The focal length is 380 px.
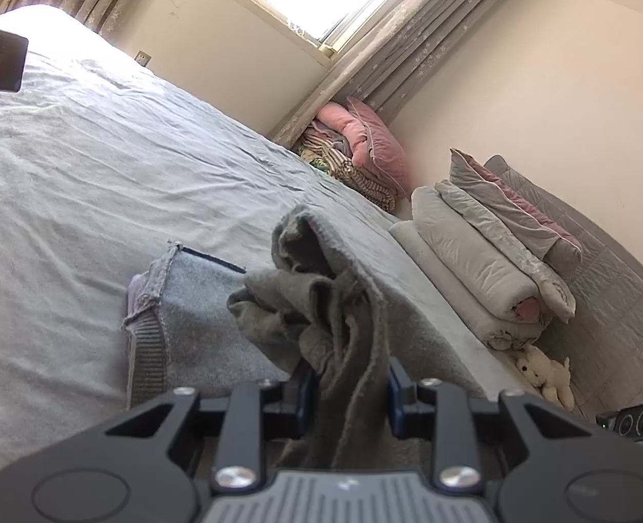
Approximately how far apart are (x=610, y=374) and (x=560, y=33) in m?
2.096

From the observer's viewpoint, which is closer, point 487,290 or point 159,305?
point 159,305

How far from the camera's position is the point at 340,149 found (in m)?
2.082

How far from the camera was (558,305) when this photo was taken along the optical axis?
41.02 inches

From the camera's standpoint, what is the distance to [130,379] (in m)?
0.211

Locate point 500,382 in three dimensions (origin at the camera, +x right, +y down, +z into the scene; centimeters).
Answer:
(46.0, 31.3, 88.0)

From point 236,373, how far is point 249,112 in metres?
2.282

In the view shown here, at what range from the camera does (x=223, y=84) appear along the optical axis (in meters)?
2.075

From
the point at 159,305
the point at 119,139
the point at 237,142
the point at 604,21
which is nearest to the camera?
the point at 159,305

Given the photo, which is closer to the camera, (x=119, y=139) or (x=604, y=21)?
(x=119, y=139)

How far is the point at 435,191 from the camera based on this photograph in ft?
4.601

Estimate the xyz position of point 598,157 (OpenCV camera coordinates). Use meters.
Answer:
(1.393, -0.551, 1.521)

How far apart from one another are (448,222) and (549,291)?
432mm

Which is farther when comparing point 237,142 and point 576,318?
point 576,318

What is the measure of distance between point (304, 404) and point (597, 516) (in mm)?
84

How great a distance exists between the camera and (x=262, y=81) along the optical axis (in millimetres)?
2161

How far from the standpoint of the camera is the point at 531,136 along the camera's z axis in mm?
1836

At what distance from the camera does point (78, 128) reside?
471 millimetres

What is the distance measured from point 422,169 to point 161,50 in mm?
1746

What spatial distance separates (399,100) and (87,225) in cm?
257.6

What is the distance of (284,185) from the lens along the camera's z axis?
39.80 inches

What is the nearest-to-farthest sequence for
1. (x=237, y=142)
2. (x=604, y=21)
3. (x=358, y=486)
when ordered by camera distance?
(x=358, y=486), (x=237, y=142), (x=604, y=21)

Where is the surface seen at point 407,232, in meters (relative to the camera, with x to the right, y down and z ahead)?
(0.321, -0.110, 1.411)
